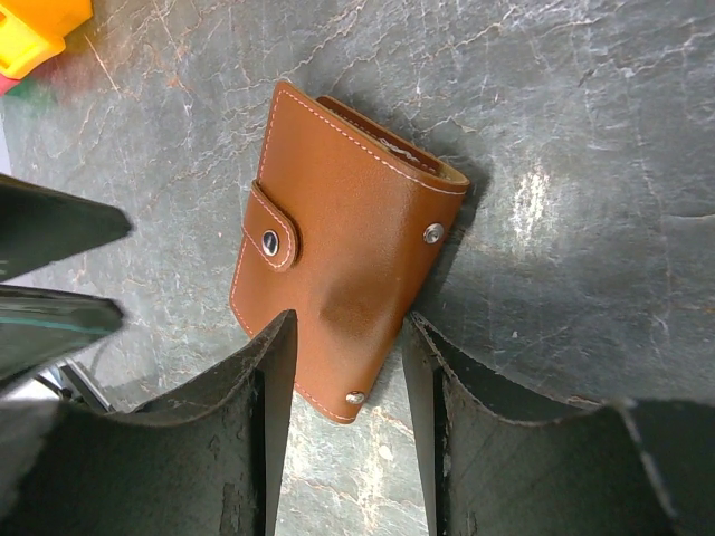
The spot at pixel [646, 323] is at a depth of 10.4 cm.
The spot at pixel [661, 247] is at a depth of 9.9 cm.
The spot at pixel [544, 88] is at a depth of 11.0 cm.
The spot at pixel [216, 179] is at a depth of 22.3 cm.
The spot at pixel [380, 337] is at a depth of 14.5 cm.
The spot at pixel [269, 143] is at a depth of 15.9 cm.
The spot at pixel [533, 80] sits 11.1 cm from the camera.
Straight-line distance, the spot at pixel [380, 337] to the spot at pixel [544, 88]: 8.7 cm.
